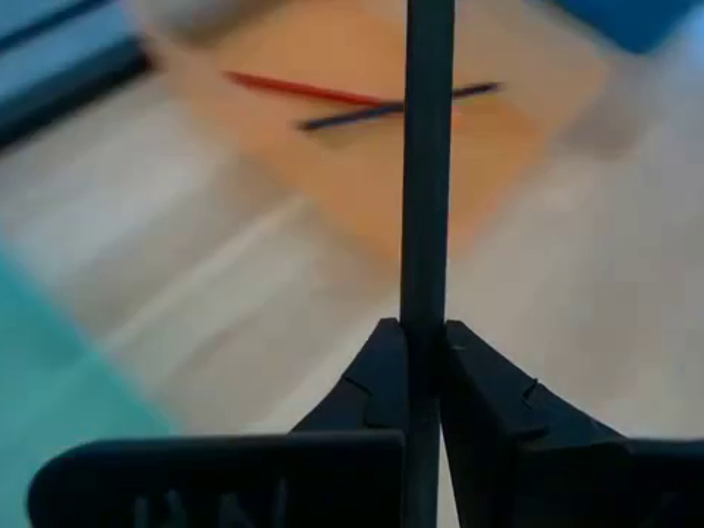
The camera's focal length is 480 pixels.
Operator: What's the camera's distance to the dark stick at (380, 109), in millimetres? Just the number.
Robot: 348
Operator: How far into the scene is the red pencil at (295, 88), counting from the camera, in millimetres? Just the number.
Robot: 350
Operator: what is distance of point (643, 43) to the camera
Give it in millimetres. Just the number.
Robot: 389
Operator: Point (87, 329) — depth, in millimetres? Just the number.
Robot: 271
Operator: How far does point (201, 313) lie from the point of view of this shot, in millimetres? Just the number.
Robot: 279
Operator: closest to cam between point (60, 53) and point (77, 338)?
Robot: point (77, 338)
